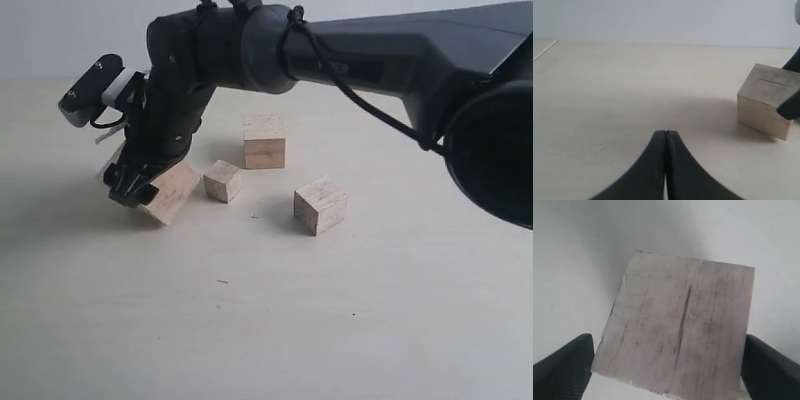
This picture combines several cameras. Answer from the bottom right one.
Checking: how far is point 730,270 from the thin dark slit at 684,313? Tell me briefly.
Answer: About 37 mm apart.
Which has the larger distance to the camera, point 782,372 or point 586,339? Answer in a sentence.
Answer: Point 586,339 is further.
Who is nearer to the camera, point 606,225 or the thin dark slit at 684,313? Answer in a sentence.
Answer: That would be the thin dark slit at 684,313.
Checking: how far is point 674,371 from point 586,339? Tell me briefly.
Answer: Straight line: 48 mm.
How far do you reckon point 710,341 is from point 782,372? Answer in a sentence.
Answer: I get 36 mm.
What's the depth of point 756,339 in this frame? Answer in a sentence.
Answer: I'd estimate 109 mm.
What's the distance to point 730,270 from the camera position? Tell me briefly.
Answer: Around 121 mm.
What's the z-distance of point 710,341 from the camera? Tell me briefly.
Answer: Looks like 108 mm.
